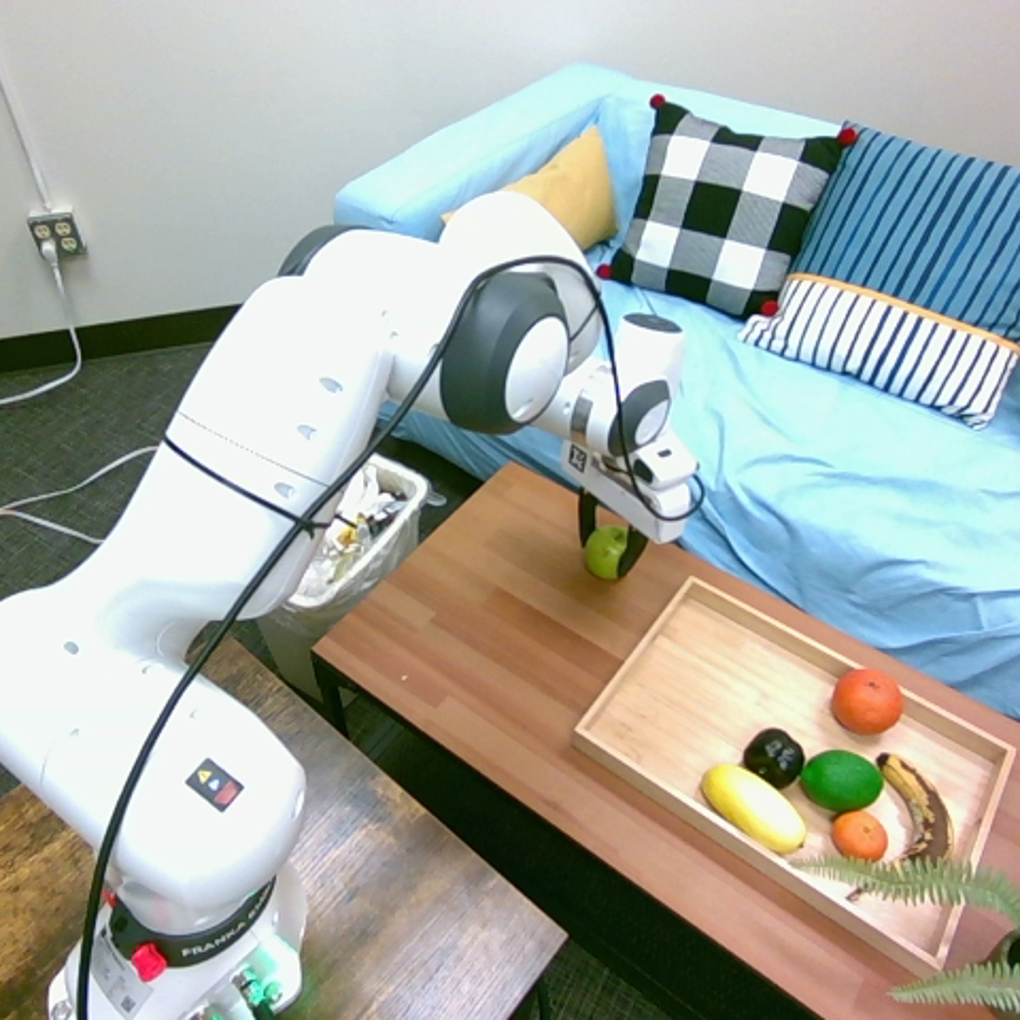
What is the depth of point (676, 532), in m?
1.00
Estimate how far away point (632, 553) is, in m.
1.07
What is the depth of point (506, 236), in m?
0.59
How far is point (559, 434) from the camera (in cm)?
92.7
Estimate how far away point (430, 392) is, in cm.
53.6
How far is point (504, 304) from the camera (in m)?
0.51
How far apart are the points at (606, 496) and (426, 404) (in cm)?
56.6
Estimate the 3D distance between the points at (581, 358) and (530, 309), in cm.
19.9
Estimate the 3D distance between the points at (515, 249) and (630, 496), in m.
0.51
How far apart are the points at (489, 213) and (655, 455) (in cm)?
46.0
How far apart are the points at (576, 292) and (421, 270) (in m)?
0.15
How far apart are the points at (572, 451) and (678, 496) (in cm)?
17.4
